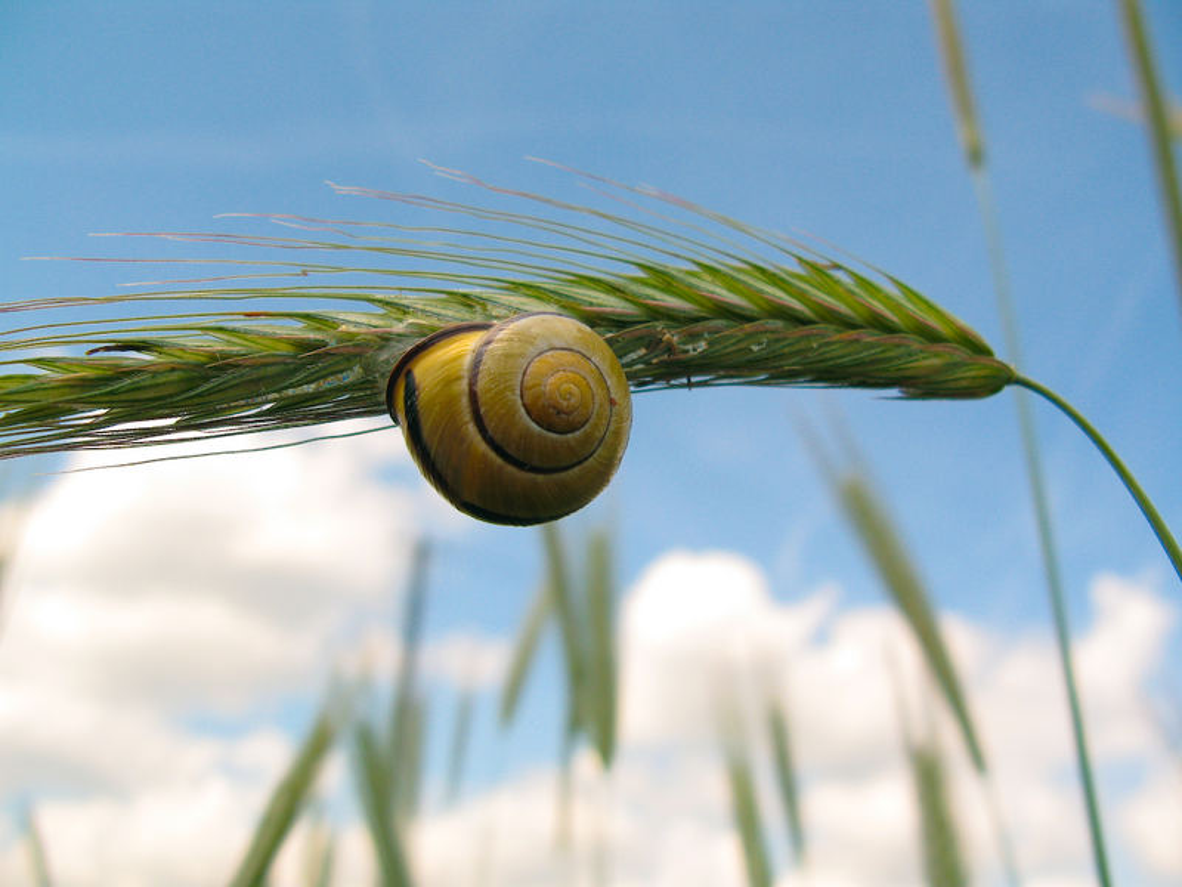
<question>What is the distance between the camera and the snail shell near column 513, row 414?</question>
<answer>11.6 cm, roughly.</answer>
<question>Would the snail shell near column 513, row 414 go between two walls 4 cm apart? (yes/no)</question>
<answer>Yes</answer>
